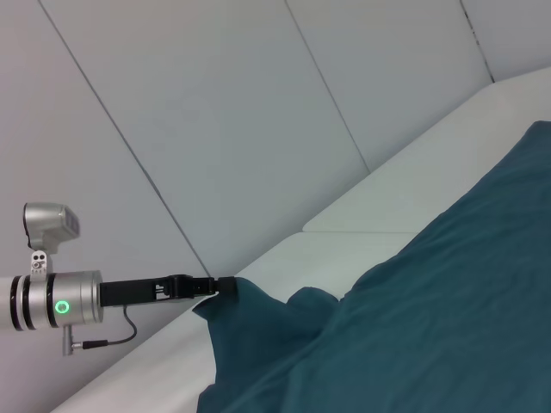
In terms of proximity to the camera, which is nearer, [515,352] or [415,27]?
[515,352]

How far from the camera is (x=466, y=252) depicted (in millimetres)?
549

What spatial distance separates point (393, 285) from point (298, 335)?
11.7 centimetres

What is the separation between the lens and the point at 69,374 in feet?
2.631

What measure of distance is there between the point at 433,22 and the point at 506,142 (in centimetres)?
42.6

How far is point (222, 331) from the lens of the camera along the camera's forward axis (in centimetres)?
56.4

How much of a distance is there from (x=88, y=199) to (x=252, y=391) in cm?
45.9

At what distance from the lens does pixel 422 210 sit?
716 mm

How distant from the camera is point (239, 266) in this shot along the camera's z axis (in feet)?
3.063

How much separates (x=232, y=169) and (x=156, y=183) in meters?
0.137

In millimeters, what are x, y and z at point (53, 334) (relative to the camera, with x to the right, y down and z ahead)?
(-340, 189, 792)

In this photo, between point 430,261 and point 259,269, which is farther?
point 259,269

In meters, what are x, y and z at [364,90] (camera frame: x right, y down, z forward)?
(0.167, -0.235, 1.040)

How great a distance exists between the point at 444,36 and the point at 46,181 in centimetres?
83.5

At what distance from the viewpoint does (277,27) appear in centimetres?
94.8

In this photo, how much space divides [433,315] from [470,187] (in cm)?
28.4

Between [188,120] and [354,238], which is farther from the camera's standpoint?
[188,120]

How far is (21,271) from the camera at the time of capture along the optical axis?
0.779m

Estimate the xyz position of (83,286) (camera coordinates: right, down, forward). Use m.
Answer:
(-0.198, 0.077, 0.527)

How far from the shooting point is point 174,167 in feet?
2.867

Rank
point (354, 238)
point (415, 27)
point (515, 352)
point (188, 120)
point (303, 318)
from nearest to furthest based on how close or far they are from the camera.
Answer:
1. point (515, 352)
2. point (303, 318)
3. point (354, 238)
4. point (188, 120)
5. point (415, 27)

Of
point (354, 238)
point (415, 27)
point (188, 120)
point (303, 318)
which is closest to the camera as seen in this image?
point (303, 318)

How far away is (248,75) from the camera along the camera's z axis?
926 millimetres
